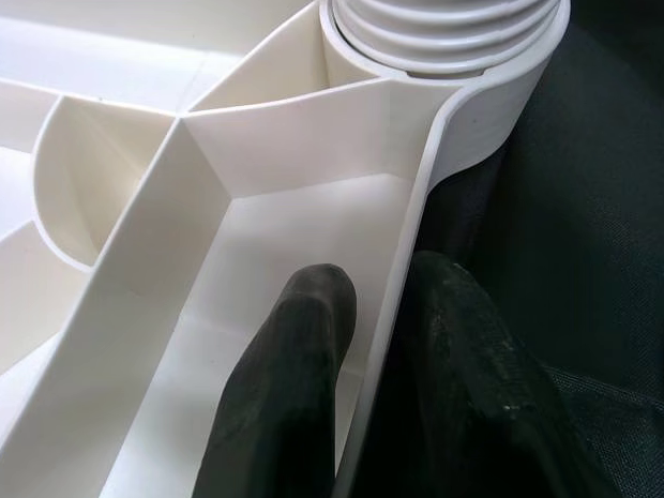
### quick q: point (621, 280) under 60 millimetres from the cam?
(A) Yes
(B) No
B

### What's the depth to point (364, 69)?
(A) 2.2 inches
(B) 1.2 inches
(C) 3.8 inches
C

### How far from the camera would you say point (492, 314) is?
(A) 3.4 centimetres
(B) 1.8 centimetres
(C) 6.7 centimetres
C

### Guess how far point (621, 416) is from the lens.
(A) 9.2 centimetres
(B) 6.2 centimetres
A

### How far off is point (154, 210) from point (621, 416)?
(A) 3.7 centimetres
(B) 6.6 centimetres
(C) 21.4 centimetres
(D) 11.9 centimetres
D

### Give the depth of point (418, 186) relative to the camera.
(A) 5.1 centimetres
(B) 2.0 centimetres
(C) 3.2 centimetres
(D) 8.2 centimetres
D

